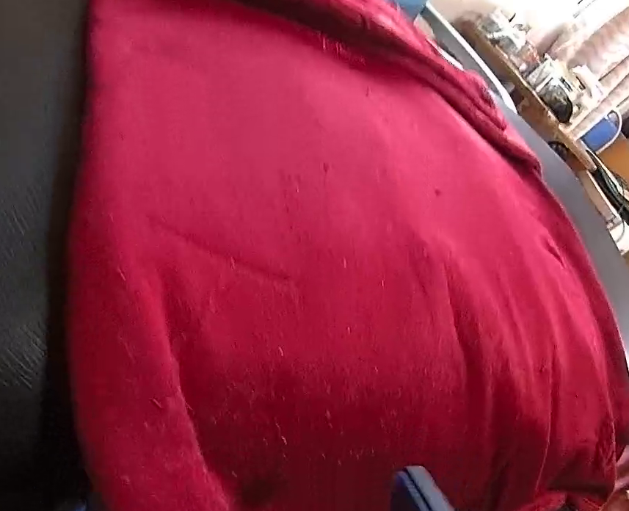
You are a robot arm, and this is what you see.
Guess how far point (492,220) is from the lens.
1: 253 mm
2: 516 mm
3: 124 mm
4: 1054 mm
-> 1
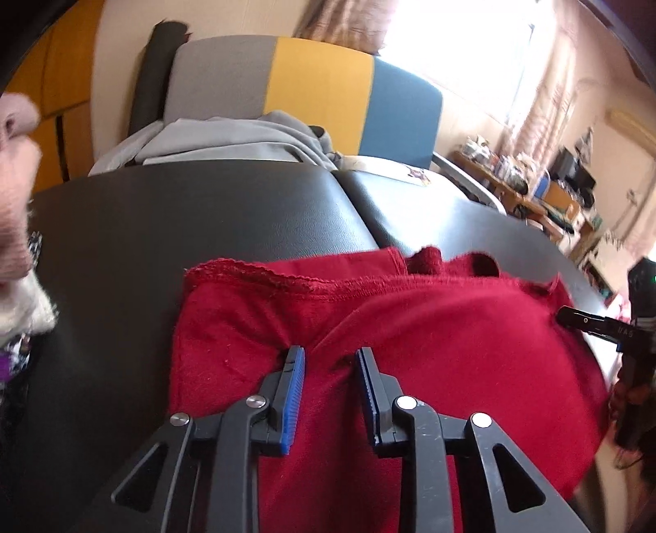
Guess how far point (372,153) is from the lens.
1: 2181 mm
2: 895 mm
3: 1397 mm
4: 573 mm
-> 2
